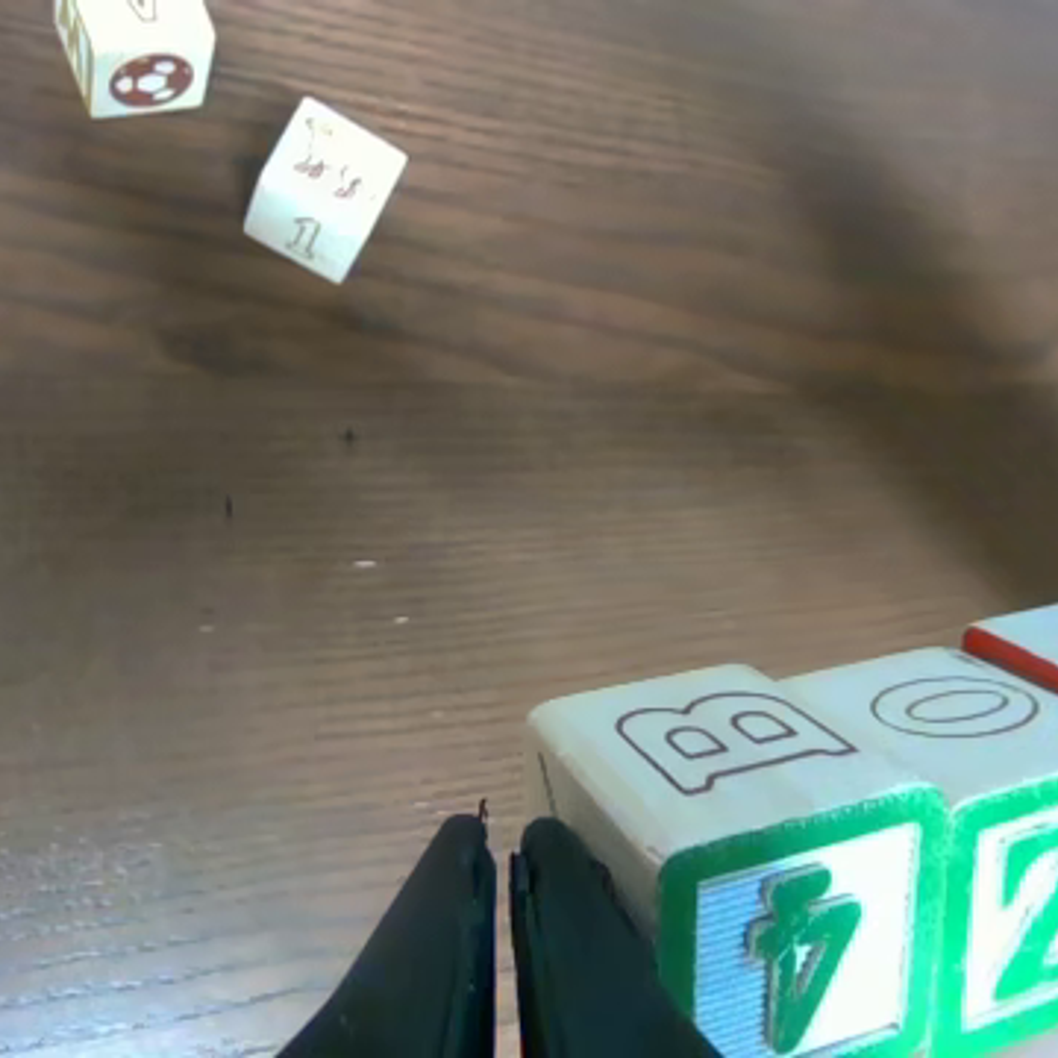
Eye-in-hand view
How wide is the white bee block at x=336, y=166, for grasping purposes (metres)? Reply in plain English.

Width-wise, the white bee block at x=336, y=166 comes in at 0.030 m.

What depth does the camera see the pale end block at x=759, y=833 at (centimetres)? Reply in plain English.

Along the camera's viewing axis, the pale end block at x=759, y=833 is 7.8 cm out.

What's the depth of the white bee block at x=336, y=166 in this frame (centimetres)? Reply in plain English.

In camera coordinates, the white bee block at x=336, y=166 has a depth of 24.3 cm.

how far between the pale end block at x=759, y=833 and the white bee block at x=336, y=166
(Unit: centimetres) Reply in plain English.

Taking depth into account, the pale end block at x=759, y=833 and the white bee block at x=336, y=166 are 21.3 cm apart.

